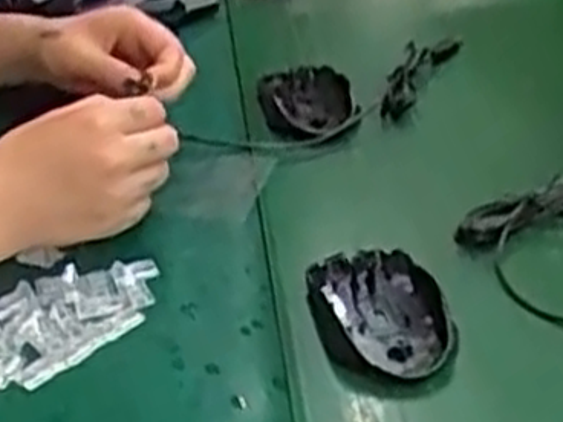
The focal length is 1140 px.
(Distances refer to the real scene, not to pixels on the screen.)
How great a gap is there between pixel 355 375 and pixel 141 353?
0.113m

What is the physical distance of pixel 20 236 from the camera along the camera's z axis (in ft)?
2.097

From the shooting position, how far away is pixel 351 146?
0.810 meters

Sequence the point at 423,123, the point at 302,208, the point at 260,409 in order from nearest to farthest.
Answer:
1. the point at 260,409
2. the point at 302,208
3. the point at 423,123

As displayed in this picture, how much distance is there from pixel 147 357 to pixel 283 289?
3.61 inches

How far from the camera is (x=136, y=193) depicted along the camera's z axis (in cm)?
65.9

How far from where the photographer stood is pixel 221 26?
40.45 inches

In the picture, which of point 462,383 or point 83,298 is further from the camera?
point 83,298

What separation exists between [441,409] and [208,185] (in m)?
0.258

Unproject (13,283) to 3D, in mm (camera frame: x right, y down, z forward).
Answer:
(-154, 42, 644)

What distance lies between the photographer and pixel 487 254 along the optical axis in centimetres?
67.6

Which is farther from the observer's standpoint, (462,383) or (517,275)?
(517,275)

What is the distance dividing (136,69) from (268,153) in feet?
0.370

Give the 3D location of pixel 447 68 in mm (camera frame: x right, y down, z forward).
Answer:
(132, -114, 931)

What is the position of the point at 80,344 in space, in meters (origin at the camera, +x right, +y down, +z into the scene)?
(-0.108, 0.072, 0.602)

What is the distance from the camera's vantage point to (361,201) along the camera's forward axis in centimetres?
71.6

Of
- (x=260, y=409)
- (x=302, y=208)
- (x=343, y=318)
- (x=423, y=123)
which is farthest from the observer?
(x=423, y=123)

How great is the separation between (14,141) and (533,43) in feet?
1.719

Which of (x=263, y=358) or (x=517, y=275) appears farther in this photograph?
(x=517, y=275)

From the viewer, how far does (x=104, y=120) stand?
63.8 centimetres

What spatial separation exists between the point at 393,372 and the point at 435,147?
0.240 m

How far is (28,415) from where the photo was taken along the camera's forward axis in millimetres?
560

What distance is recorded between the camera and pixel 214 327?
0.605 metres
